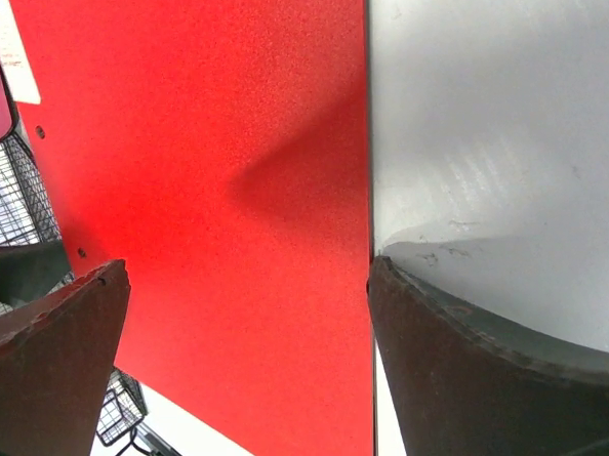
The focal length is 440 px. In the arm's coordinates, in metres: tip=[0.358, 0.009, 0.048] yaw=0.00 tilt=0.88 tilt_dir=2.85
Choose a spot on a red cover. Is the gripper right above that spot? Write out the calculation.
Red cover: at (198, 60)
Spot straight below the gripper: (294, 238)
Offset right in the image ≈ -0.049 m
Offset up in the image ≈ 0.053 m
Image right, in the arm's axes = (cos(yaw), sin(yaw)) = (cos(0.00), sin(0.00)) = (1.000, 0.000)
Image up, in the arm's axes = (-sin(yaw), cos(yaw)) = (0.000, 1.000)
Move = offset right · image right + offset up · image up = -0.049 · (1.000, 0.000) + 0.053 · (0.000, 1.000) = (-0.049, 0.053) m
Target = tip + move = (0.358, 0.009) + (-0.049, 0.053) = (0.309, 0.062) m
Distance to move = √((-0.049)² + 0.053²) = 0.072 m
Lined up (within 0.02 m)? 0.072 ≥ 0.02, so no
